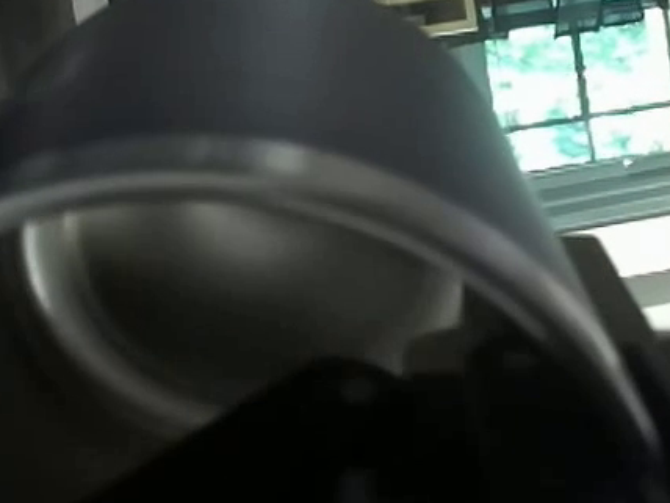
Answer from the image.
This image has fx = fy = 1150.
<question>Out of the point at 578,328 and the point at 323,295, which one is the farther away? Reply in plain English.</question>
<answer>Seen from the camera, of the point at 578,328 and the point at 323,295 the further one is the point at 323,295.</answer>
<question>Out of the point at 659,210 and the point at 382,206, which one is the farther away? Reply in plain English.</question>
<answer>Seen from the camera, of the point at 659,210 and the point at 382,206 the further one is the point at 659,210.</answer>
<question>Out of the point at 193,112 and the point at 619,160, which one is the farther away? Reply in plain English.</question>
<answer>Seen from the camera, of the point at 193,112 and the point at 619,160 the further one is the point at 619,160.</answer>
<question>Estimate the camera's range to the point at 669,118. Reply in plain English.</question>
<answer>The point at 669,118 lies at roughly 550.5 centimeters from the camera.</answer>
